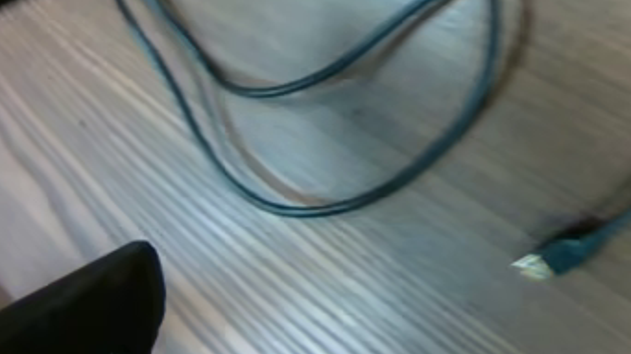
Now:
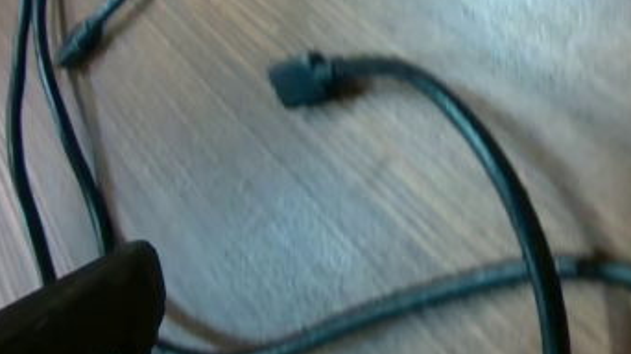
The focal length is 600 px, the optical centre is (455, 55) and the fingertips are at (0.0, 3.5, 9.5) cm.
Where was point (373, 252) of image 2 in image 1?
out of view
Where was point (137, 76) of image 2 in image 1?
out of view
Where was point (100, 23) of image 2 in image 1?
out of view
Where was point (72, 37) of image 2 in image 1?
out of view
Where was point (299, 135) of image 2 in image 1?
out of view
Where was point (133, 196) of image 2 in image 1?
[222, 33]
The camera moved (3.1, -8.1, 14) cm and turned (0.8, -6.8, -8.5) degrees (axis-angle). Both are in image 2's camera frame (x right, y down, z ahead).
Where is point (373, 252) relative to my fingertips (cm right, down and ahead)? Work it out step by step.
Same point in image 1: out of view, so can't triangulate
Depth by eye ≈ 16.6 cm
Right of the camera = (x - centre x) × depth / focal length = (373 - 455) × 16.6 / 600 = -2.3 cm
Down from the camera = (y - centre y) × depth / focal length = (252 - 55) × 16.6 / 600 = 5.5 cm
Offset = (right, down, depth) - fingertips = (-2.3, 5.5, 16.6) - (0.0, 3.5, 9.5) = (-2.3, 2.0, 7.1) cm
Between the fingers? no
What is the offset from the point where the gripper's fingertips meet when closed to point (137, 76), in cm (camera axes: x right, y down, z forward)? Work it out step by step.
Same point in image 1: out of view, so can't triangulate
Depth by eye ≈ 24.5 cm
Right of the camera = (x - centre x) × depth / focal length = (137 - 455) × 24.5 / 600 = -13.0 cm
Down from the camera = (y - centre y) × depth / focal length = (76 - 55) × 24.5 / 600 = 0.9 cm
Offset = (right, down, depth) - fingertips = (-13.0, 0.9, 24.5) - (0.0, 3.5, 9.5) = (-13.0, -2.6, 15.0) cm
Between the fingers? no
